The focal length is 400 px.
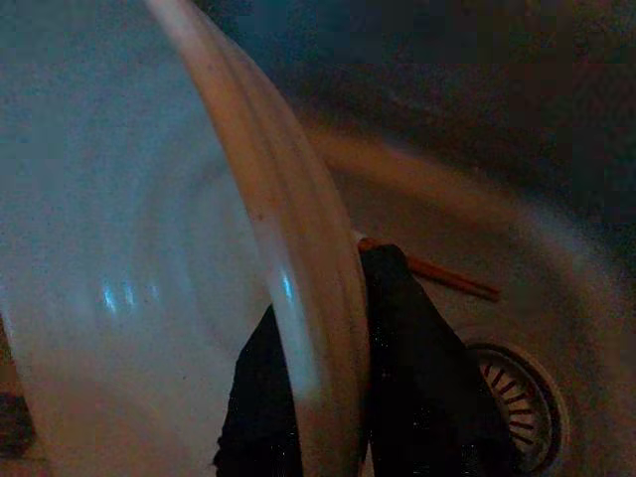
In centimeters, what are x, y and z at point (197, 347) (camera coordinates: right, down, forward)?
(-4.7, 4.4, 15.5)

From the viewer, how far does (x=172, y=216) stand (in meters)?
0.142

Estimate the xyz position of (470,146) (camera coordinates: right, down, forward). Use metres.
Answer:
(0.111, -0.063, 0.291)

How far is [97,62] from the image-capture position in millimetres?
111

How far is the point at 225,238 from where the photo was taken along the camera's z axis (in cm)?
13.4

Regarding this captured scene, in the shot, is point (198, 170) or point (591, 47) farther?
point (591, 47)

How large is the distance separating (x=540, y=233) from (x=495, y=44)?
0.138 meters

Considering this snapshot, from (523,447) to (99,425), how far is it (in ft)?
0.804

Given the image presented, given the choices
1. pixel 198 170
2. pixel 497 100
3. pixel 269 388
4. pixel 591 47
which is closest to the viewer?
pixel 269 388

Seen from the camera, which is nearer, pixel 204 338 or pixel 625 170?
pixel 204 338

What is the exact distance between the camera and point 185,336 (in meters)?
0.156

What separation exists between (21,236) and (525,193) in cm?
30.1

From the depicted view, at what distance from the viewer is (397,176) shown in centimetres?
31.3

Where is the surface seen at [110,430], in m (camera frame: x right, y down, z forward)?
(-0.080, 0.076, 0.153)

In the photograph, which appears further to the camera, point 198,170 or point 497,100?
point 497,100

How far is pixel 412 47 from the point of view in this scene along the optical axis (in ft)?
0.829

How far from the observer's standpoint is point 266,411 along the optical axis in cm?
5.8

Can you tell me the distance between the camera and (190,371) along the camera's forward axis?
0.155m

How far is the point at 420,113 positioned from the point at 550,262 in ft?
0.469

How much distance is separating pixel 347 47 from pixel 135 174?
18.6 centimetres

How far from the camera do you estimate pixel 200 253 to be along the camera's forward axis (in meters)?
0.144

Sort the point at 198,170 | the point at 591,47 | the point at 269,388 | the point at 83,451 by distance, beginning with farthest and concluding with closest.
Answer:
the point at 591,47
the point at 83,451
the point at 198,170
the point at 269,388
